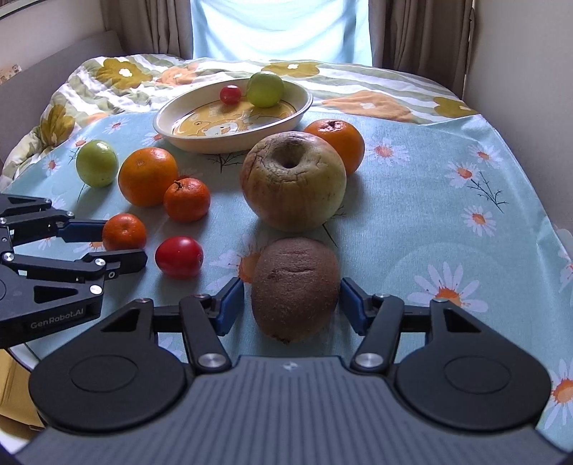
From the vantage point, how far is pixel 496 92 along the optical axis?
2.572 feet

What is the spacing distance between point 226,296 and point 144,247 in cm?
12.3

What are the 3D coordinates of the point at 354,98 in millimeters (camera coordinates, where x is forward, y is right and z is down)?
(813, 218, -405)

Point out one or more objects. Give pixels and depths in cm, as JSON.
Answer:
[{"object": "brown fuzzy kiwi", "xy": [295, 288], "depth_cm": 11.5}]

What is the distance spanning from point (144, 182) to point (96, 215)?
8.4cm

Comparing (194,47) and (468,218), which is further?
(194,47)

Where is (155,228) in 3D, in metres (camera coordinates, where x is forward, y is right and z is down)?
(0.207, -0.113, 0.008)

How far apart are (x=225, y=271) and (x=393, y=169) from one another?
0.617 feet

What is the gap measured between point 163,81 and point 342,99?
35.36 inches

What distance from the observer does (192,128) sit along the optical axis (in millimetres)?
316

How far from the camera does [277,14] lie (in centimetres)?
122.8

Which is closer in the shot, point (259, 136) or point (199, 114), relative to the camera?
point (259, 136)

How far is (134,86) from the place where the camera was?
3.293ft

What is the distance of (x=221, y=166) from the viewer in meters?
0.262

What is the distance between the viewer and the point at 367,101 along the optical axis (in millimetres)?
793

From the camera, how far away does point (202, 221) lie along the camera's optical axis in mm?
210

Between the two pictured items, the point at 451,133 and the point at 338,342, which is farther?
the point at 451,133

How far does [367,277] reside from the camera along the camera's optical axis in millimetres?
170
